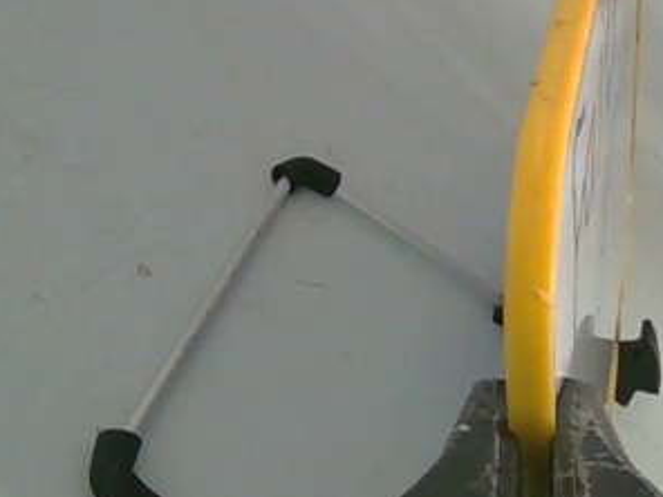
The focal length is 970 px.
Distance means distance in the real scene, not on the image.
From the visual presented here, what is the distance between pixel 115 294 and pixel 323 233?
85mm

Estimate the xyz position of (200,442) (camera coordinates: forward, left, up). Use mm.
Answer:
(280, 34, -54)

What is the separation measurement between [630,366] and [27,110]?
0.233 m

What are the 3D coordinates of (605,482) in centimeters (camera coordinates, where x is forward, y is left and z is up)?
(9.5, -2.8, -2.4)

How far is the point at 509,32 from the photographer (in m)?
0.533

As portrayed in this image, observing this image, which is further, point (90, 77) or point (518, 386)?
point (90, 77)

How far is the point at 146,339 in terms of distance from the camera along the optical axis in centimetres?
29.2

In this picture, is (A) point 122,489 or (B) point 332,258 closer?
(A) point 122,489

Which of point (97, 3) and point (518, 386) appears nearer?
point (518, 386)

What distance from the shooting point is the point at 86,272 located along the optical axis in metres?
0.296

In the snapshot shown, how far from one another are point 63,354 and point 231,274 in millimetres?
61

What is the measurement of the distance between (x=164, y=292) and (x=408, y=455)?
91 mm

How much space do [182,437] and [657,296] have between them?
0.265 metres

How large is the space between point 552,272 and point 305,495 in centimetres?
18.8

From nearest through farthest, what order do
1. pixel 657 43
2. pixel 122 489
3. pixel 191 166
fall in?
pixel 122 489 < pixel 191 166 < pixel 657 43

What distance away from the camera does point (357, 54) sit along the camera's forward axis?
435mm

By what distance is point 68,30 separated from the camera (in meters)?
0.353

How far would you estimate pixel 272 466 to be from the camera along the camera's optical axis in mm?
286

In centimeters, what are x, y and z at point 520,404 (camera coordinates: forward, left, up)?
(11.3, -2.3, -1.9)

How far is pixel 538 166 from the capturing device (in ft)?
0.400

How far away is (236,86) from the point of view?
1.245ft

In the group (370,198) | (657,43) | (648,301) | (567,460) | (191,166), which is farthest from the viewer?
(657,43)

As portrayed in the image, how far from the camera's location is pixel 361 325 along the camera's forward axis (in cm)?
33.7
